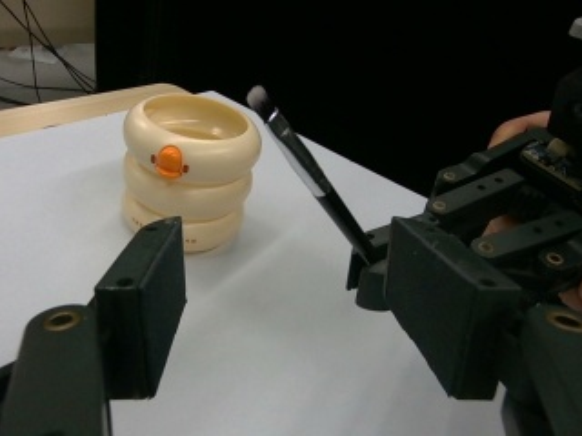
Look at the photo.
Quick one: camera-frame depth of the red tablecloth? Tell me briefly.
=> This photo doesn't show any red tablecloth.
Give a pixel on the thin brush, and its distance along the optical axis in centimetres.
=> <311, 178>, 10.9 centimetres
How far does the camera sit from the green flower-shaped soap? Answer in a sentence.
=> I don't see the green flower-shaped soap anywhere in the frame.
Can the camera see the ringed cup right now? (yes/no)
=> Yes
